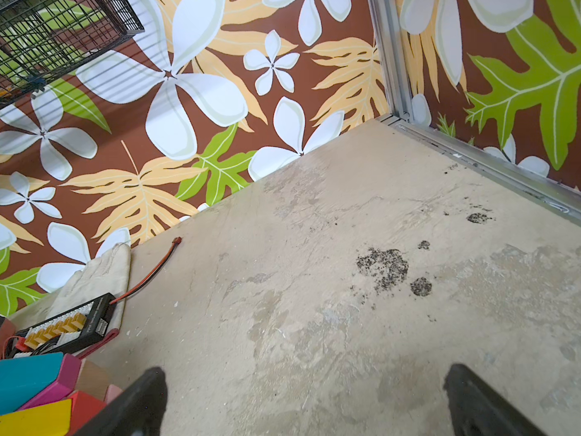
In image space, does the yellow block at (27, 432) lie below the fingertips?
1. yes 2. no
1
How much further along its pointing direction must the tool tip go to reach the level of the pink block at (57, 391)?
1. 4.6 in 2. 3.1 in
2
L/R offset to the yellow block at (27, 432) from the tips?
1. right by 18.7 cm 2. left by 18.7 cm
2
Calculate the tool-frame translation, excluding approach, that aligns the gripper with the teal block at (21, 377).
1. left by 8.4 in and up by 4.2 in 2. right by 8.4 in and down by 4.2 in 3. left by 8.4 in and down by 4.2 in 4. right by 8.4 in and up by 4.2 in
3
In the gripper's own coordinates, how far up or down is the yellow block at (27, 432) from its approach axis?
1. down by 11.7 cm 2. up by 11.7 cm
1
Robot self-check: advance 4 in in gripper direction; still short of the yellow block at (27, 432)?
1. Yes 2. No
2
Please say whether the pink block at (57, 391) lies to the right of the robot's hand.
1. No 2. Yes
1
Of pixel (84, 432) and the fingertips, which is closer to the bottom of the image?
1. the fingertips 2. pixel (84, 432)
2
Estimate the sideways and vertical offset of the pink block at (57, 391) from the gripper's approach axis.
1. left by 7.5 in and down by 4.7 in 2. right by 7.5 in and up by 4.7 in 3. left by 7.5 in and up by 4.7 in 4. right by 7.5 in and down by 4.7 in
1
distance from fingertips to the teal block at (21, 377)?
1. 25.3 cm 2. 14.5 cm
1
